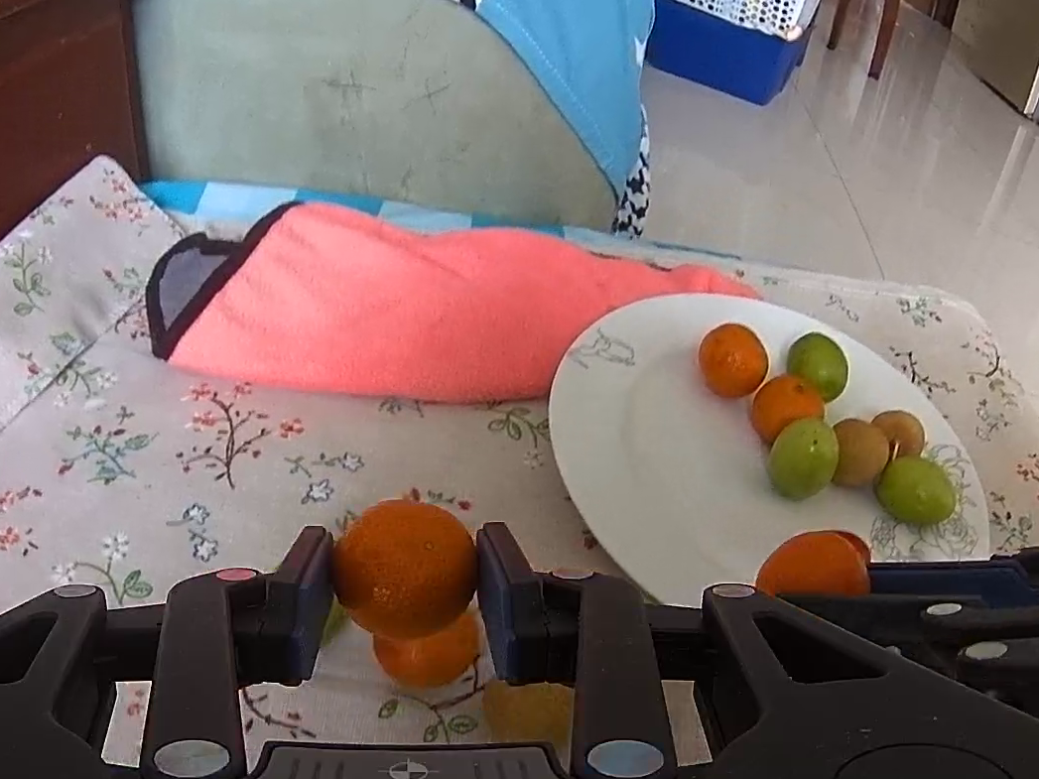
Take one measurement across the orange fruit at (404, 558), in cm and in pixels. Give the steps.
Physical size ~ 2.7 cm
Opposite edges: (404, 499), (404, 638)
Size in the image = 638 - 499 = 139 px
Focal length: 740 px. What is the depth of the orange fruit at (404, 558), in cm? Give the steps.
Distance = focal length * physical size / size in the image = 740 * 2.7 / 139 = 14.4 cm
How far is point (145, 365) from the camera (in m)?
0.324
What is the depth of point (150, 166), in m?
0.494
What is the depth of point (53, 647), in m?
0.078
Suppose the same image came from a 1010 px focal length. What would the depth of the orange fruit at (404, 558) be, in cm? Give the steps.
Distance = focal length * physical size / size in the image = 1010 * 2.7 / 139 = 19.6 cm
